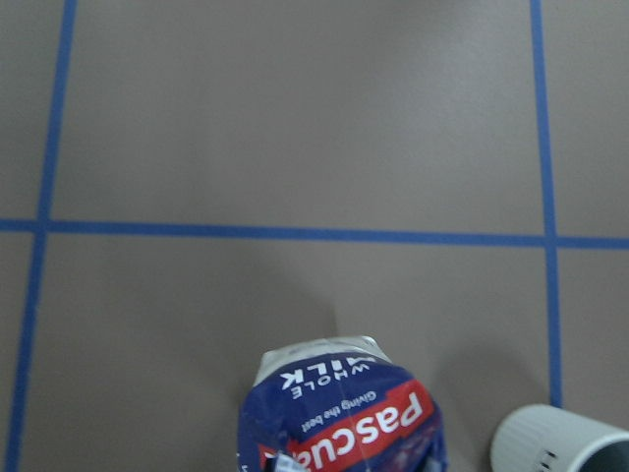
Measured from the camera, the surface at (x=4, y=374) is 33 cm away.
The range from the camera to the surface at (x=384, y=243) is 36 cm.
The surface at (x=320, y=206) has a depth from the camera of 37 cm.
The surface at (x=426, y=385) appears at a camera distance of 35 cm.
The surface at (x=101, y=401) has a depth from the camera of 33 cm.
